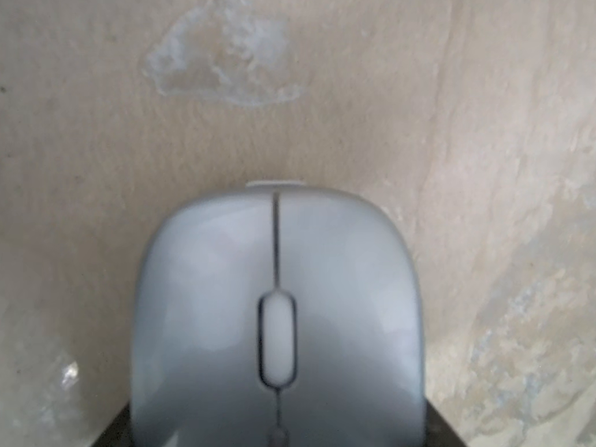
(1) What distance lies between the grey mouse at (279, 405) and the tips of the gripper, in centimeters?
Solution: 3.2 centimeters.
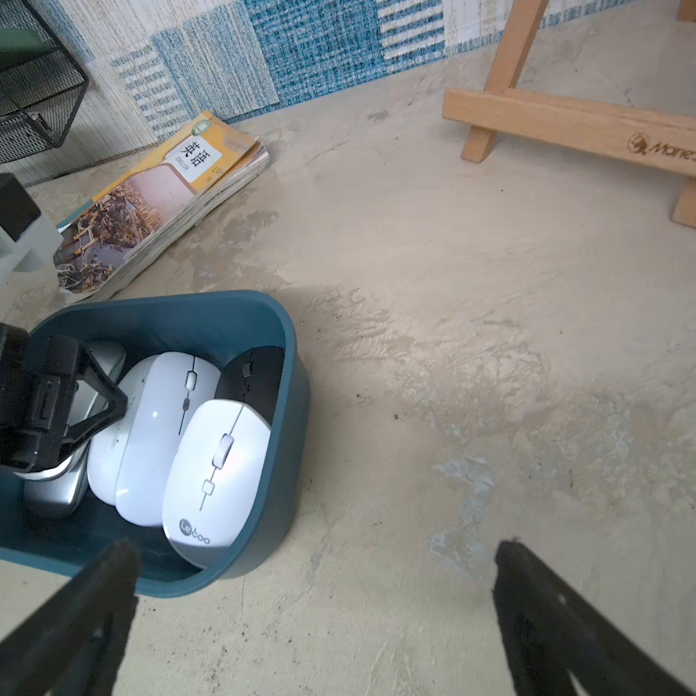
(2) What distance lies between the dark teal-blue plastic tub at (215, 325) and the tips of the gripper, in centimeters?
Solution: 21.7 centimeters.
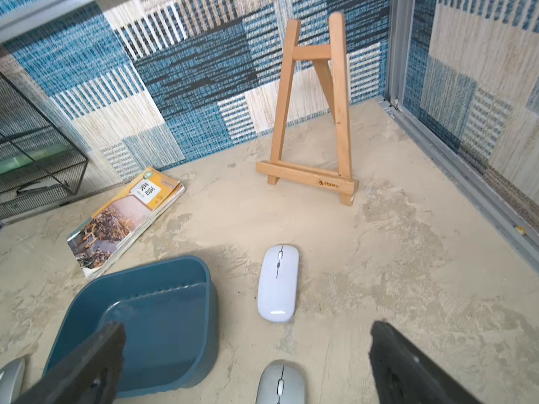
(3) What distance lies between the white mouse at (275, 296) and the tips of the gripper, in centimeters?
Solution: 29.1 centimeters.
